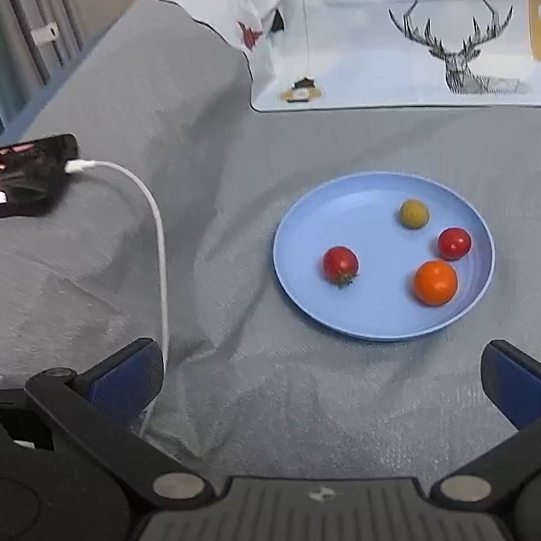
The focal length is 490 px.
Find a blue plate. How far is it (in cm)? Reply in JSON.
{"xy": [352, 211], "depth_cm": 48.0}
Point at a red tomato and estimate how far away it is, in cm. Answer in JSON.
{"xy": [340, 262], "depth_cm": 41.4}
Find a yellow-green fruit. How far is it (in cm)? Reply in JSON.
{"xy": [413, 215], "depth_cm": 45.9}
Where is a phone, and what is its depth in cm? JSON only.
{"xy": [19, 179], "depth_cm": 29.7}
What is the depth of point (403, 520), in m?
0.054
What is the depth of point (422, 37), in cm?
70.0
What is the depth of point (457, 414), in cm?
32.7
